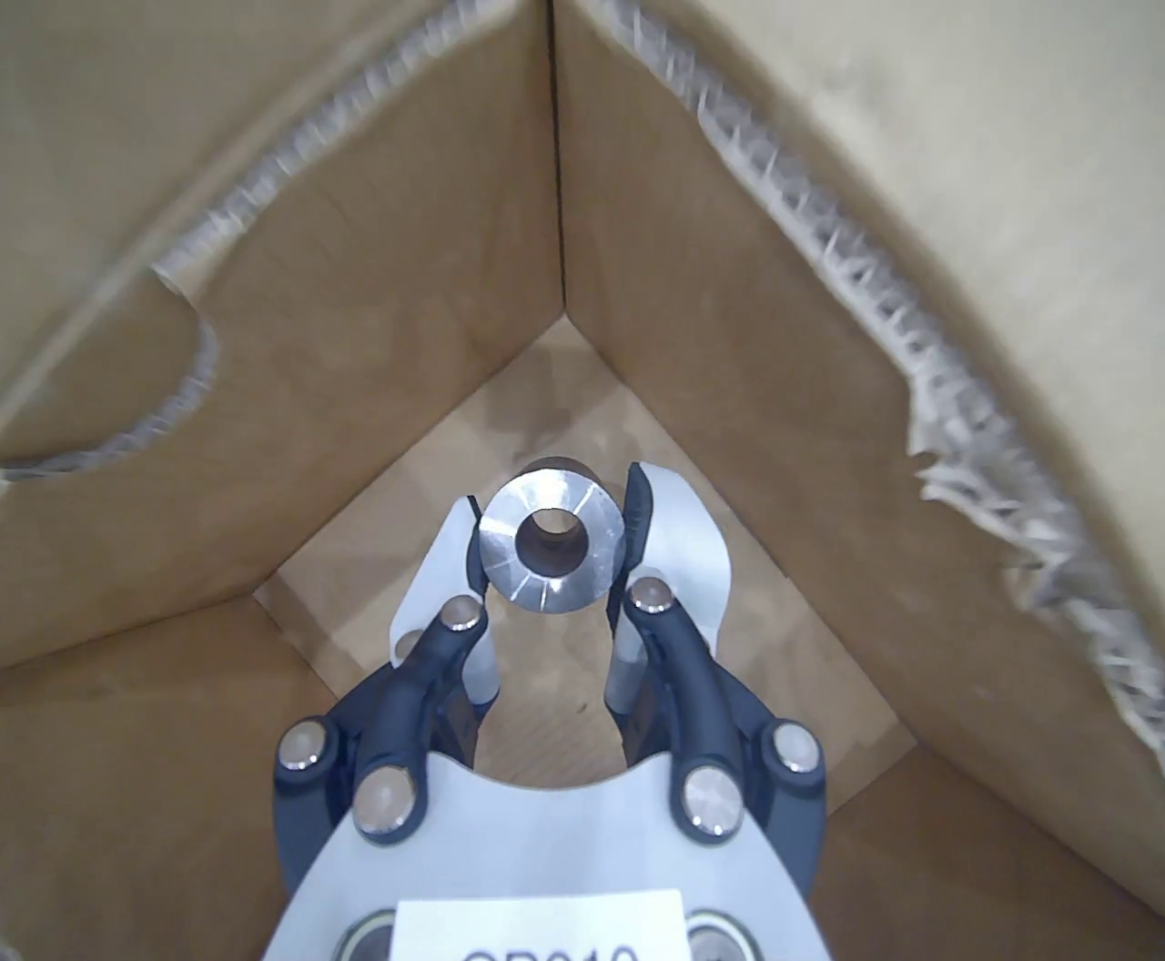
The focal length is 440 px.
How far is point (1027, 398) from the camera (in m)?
0.062
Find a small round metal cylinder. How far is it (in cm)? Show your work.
Pixel: (528, 549)
Edges: (507, 483), (597, 599)
Apparent size = √((597 − 507)² + (599 − 483)²) = 147 px
Physical size ≈ 3.5 cm
Depth = focal length × physical size ÷ apparent size = 440 × 3.5 ÷ 147 = 10.5 cm
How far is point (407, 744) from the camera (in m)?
0.065
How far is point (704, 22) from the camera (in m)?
0.063
